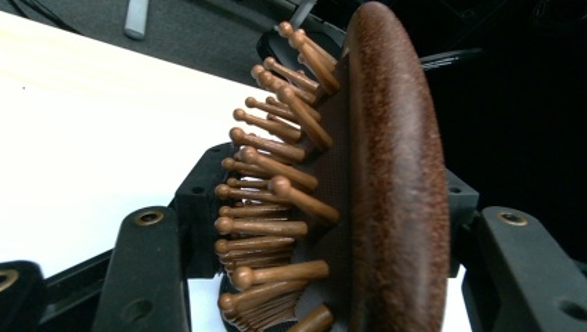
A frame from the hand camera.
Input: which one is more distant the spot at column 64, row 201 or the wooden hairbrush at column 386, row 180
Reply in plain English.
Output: The spot at column 64, row 201 is more distant.
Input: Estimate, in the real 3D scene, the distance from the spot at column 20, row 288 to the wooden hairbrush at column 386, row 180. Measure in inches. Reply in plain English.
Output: Estimated: 2.8 inches.
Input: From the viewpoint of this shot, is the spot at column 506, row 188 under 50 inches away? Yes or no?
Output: Yes.
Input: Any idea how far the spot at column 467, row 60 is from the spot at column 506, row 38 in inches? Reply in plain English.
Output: Just about 24.0 inches.
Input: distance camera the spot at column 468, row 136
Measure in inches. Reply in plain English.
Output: Its depth is about 44.7 inches.
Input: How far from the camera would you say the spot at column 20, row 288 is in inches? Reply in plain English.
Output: 2.2 inches, roughly.
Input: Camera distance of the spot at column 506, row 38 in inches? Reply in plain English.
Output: 43.1 inches.
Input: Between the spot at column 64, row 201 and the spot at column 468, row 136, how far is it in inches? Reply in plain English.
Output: About 49.3 inches apart.
